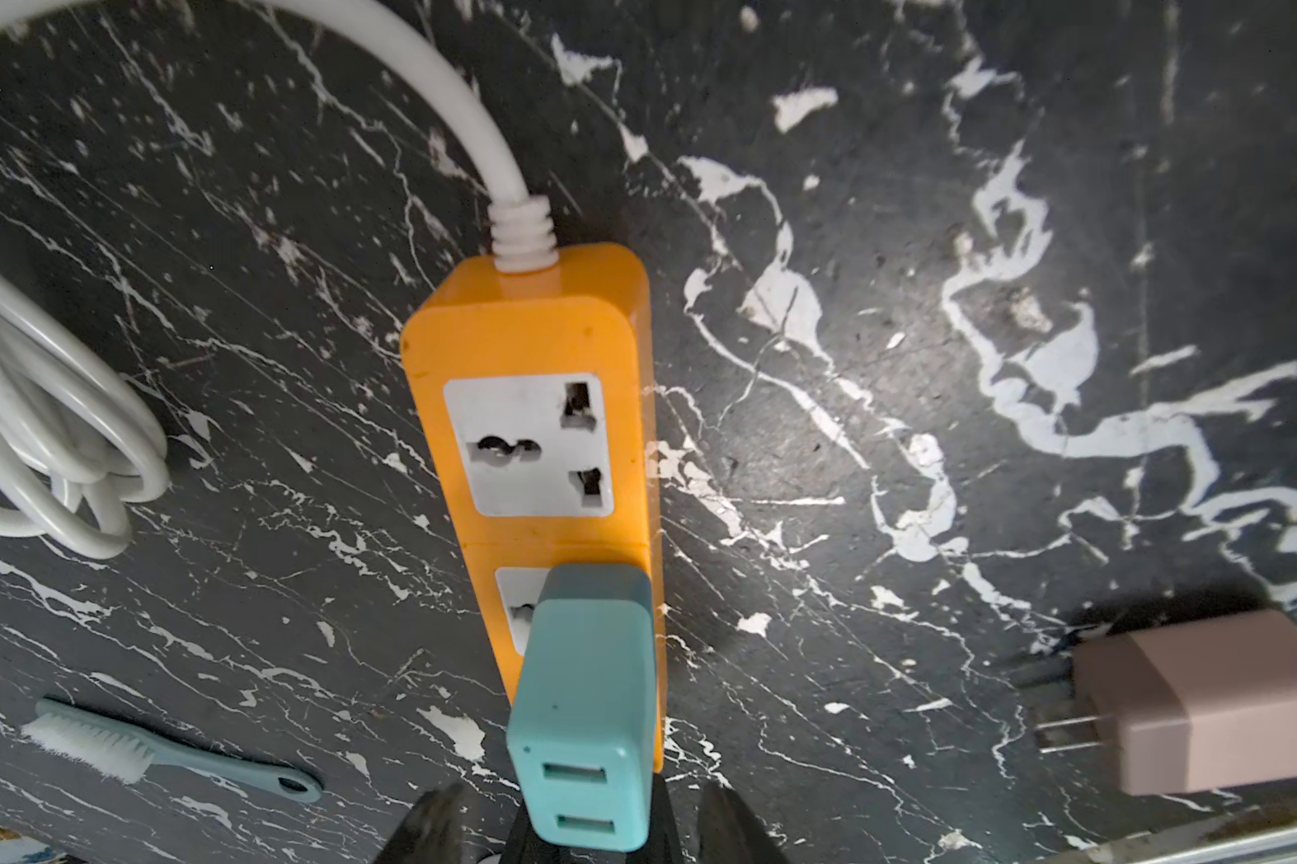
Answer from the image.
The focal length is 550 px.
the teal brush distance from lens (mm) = 295
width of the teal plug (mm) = 27
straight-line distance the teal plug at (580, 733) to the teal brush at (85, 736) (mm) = 337
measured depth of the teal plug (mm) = 101
